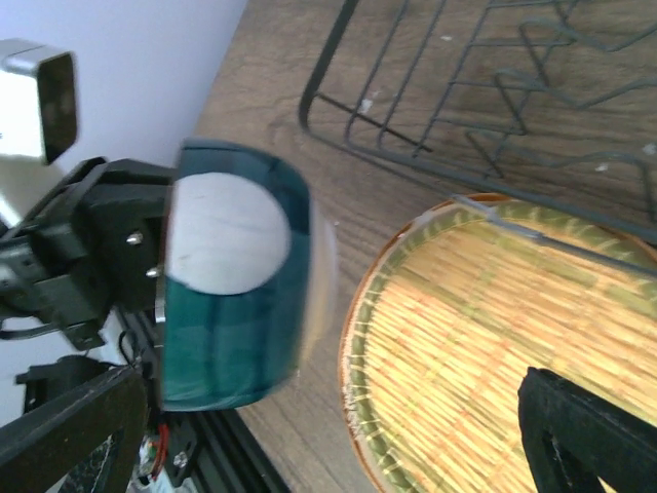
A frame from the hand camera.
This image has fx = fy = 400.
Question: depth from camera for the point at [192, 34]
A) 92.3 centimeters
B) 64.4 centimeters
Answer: B

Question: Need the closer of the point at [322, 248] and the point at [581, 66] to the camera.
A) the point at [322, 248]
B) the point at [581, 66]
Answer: A

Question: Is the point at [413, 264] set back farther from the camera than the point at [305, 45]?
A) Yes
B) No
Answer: B

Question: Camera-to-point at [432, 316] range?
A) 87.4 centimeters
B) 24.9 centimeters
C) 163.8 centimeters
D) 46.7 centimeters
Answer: B

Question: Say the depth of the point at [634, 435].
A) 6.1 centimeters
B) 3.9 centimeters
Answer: A

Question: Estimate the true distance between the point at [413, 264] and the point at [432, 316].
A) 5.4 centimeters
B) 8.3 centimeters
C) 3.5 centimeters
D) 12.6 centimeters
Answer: C

